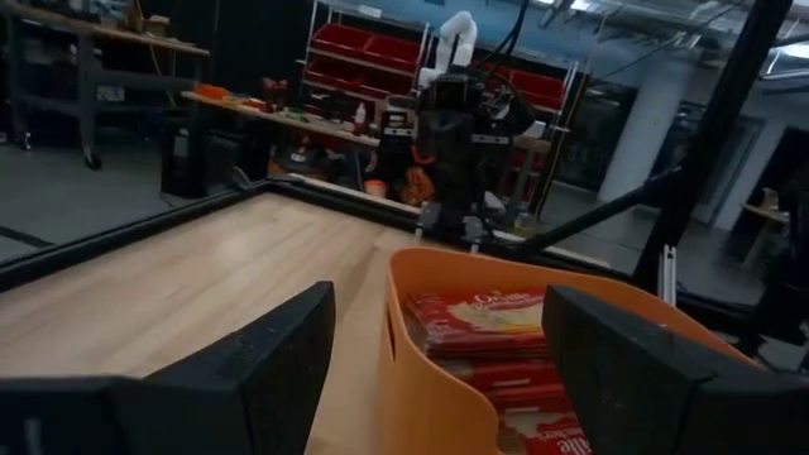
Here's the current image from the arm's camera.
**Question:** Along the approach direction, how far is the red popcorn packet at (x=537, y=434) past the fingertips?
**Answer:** 5 in.

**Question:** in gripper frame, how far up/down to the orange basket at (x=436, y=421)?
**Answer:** 4 in down.

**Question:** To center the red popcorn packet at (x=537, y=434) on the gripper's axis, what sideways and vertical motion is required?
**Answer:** 3 in to the right; 7 in down.

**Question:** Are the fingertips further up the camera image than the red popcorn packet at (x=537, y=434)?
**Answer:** Yes.

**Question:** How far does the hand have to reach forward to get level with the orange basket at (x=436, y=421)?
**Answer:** 3 in.

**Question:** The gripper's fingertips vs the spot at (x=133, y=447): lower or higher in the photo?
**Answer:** Higher.

